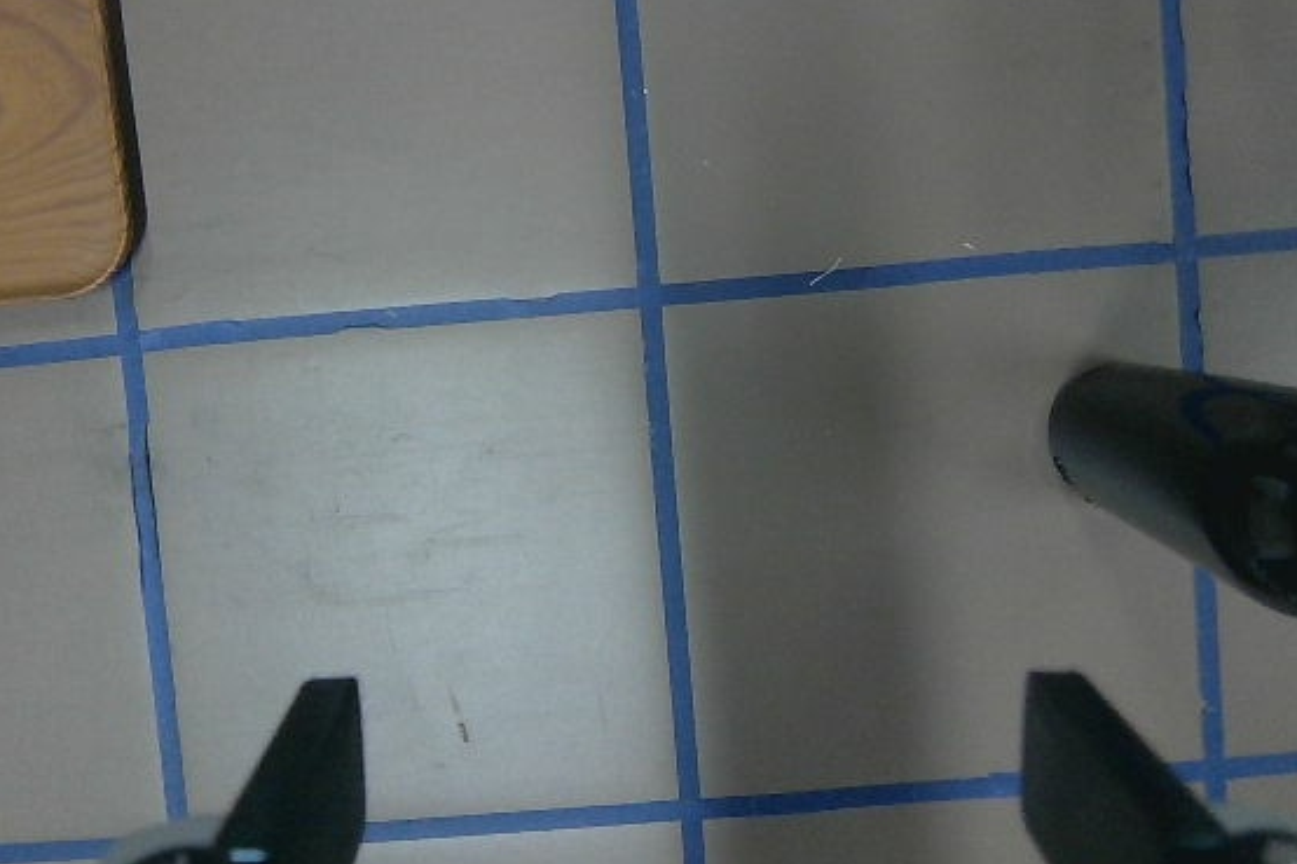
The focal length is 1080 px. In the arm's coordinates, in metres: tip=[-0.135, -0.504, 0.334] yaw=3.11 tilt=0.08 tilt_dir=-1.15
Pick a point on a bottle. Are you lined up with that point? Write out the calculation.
Bottle: at (1227, 469)
Going straight down, the gripper lands at: (655, 412)
Error right in the picture ≈ 0.180 m
Error up in the picture ≈ -0.001 m
Picture right, in the arm's axes = (cos(yaw), sin(yaw)) = (cos(3.11), sin(3.11)) = (-1.000, 0.032)
Picture up, in the arm's axes = (-sin(yaw), cos(yaw)) = (-0.032, -1.000)
Move = error right × picture right + error up × picture up = 0.180 × (-1.000, 0.032) + (-0.001) × (-0.032, -1.000) = (-0.180, 0.007) m
Goal = tip + move = (-0.135, -0.504) + (-0.180, 0.007) = (-0.315, -0.497) m
Distance to move = √((-0.180)² + 0.007²) = 0.180 m
Lined up (within 0.02 m)? 0.180 ≥ 0.02, so no
